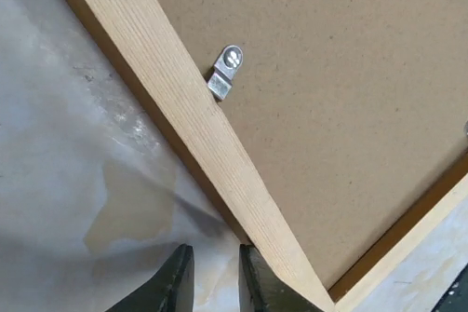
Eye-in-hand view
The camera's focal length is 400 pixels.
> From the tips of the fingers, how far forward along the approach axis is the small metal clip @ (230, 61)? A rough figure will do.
35 mm
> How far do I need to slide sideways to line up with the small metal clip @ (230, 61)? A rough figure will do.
Right by 4 mm
